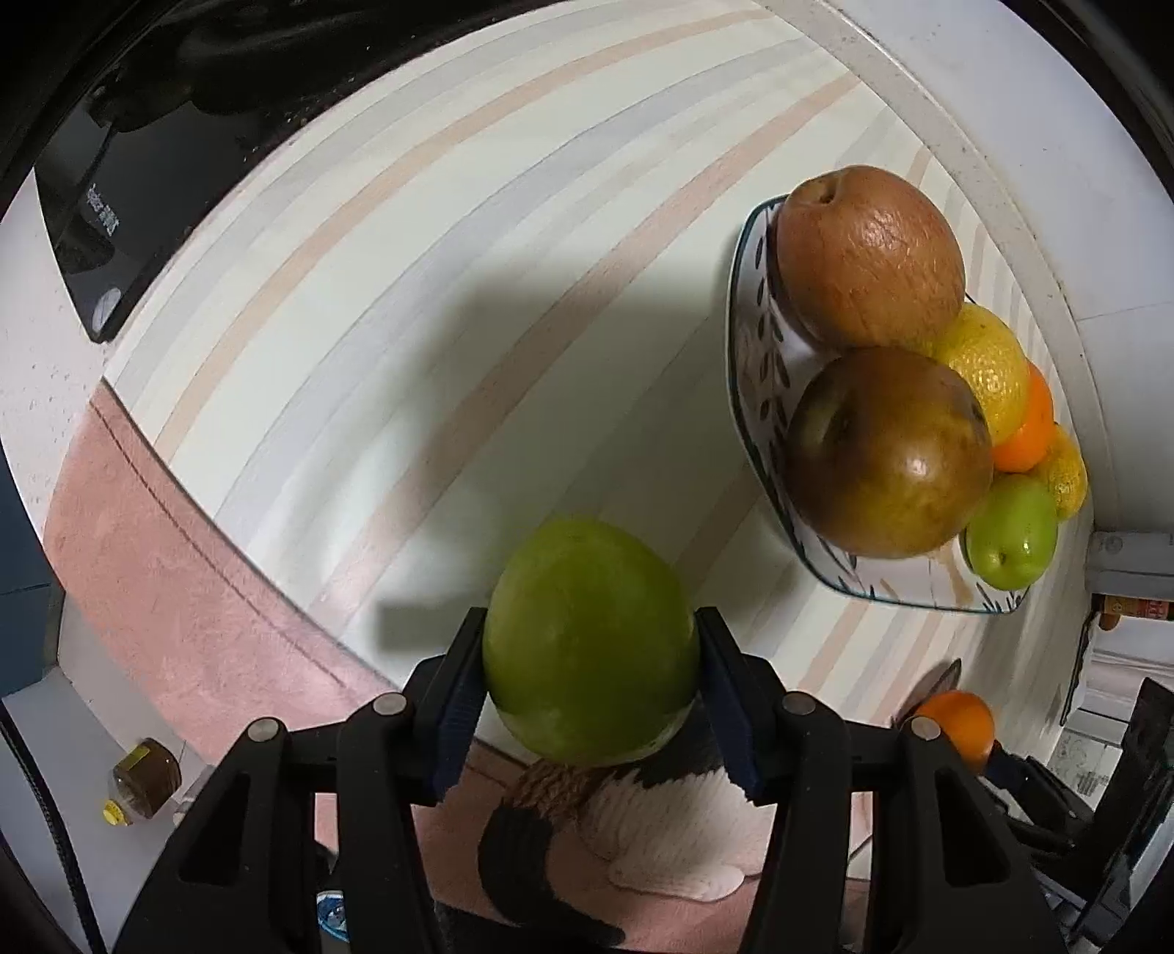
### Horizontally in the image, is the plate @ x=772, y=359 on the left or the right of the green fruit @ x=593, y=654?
right

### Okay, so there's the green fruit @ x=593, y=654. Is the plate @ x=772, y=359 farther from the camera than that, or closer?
farther

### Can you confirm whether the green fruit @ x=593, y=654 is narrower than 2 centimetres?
no

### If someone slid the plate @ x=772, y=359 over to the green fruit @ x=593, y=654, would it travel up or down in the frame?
down

